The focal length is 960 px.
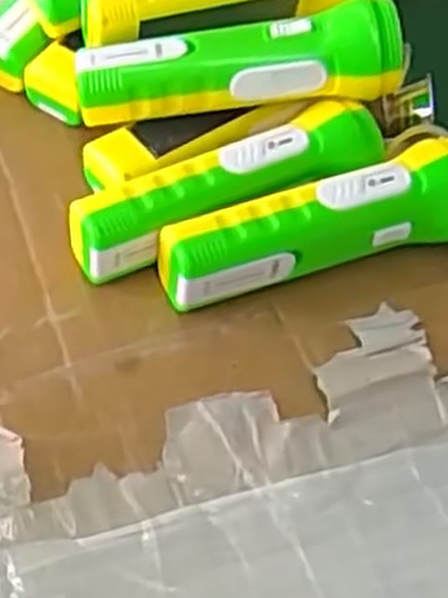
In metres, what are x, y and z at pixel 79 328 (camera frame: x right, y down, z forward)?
(-0.068, 0.014, 0.446)

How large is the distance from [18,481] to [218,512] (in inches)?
3.28

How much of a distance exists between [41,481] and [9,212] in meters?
0.15

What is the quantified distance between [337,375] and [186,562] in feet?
0.37

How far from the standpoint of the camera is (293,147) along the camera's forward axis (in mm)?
466

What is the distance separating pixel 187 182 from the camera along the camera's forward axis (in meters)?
0.45

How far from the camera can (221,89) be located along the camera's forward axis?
46.3 cm

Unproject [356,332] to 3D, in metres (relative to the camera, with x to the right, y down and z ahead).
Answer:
(0.060, 0.015, 0.456)

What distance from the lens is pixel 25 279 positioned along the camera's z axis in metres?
0.46

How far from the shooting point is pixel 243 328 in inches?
17.90

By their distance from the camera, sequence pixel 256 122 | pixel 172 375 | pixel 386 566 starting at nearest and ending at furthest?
pixel 386 566 < pixel 172 375 < pixel 256 122

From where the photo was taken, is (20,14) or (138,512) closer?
(138,512)

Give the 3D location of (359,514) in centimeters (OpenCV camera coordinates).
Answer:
(5.4, 8.8, 40.5)

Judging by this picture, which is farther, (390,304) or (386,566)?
(390,304)

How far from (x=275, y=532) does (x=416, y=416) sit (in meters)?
0.08

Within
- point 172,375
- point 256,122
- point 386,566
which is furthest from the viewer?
point 256,122

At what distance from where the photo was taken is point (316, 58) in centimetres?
46.1

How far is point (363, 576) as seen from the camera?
390 mm

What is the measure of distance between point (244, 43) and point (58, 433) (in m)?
0.21

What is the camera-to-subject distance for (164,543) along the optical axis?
0.39 m

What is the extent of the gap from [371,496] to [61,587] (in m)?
0.13

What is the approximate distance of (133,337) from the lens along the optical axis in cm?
44.7
